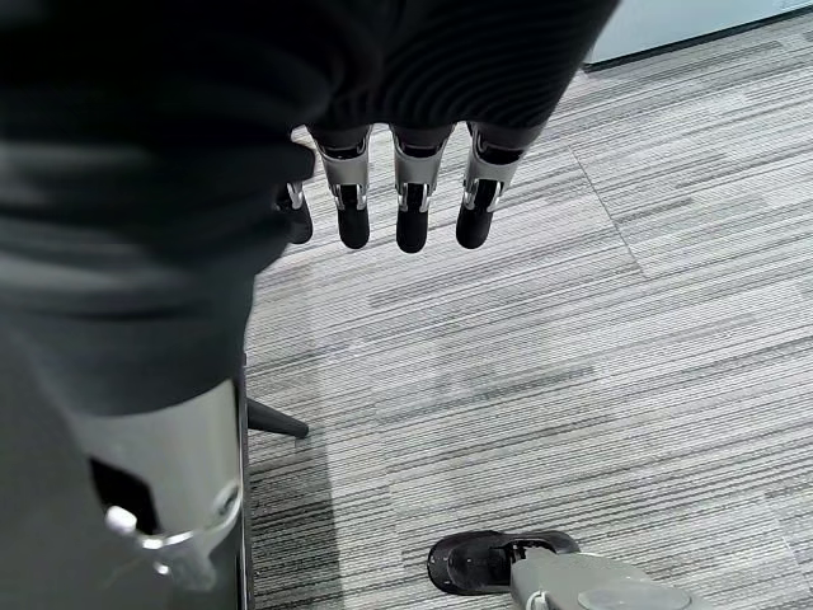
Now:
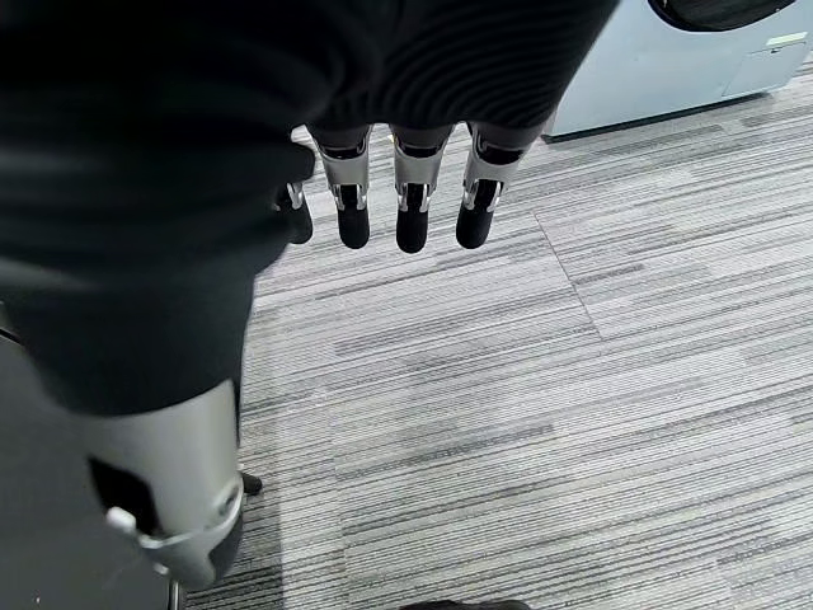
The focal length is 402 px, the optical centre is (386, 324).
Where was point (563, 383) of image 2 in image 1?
[604, 325]
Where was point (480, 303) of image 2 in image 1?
[516, 248]
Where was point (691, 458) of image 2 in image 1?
[740, 394]
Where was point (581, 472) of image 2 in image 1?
[623, 411]
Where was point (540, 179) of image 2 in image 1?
[579, 113]
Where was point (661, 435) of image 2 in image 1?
[708, 373]
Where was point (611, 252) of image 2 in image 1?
[657, 186]
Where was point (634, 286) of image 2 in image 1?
[682, 222]
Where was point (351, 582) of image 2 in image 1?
[397, 514]
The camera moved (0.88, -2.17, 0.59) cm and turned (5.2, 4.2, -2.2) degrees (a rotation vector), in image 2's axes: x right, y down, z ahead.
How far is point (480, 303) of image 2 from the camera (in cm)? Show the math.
In image 1: (516, 248)
Lens distortion: small
Without the rotation = (516, 248) rotated by (-5.2, -4.2, 2.2) degrees = (485, 291)
Parallax in y = 291 - 303 = -12 px
Pixels from centre = 291 - 324 = -33 px
Depth = (focal length × move down - pixels from centre × move ahead) / parallax = (402 × (-2.17) - (-33) × 0.59) / (-12) = (-872.34 - (-19.47)) / (-12) = -852.87 / (-12) = 71.1 cm
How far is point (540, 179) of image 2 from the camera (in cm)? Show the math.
In image 1: (579, 113)
Lens distortion: small
Without the rotation = (579, 113) rotated by (-5.2, -4.2, 2.2) degrees = (544, 170)
Parallax in y = 170 - 179 = -9 px, too small to triangulate
Depth by eye ≈ 83.1 cm
